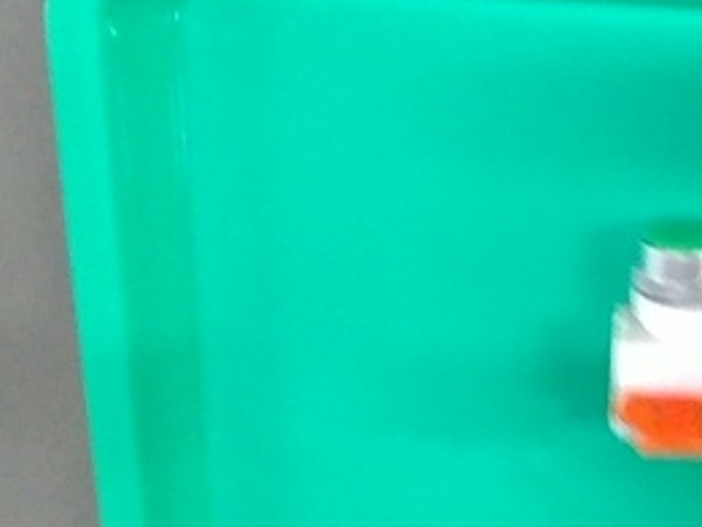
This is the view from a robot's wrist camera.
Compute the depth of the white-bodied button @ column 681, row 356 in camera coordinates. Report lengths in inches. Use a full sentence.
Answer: The distance from the camera to the white-bodied button @ column 681, row 356 is 10.9 inches.
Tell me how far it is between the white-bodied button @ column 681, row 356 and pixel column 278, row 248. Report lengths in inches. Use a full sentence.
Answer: distance from the white-bodied button @ column 681, row 356 to pixel column 278, row 248 is roughly 4.9 inches
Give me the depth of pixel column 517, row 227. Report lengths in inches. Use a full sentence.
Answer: The image puts pixel column 517, row 227 at a depth of 12.0 inches.
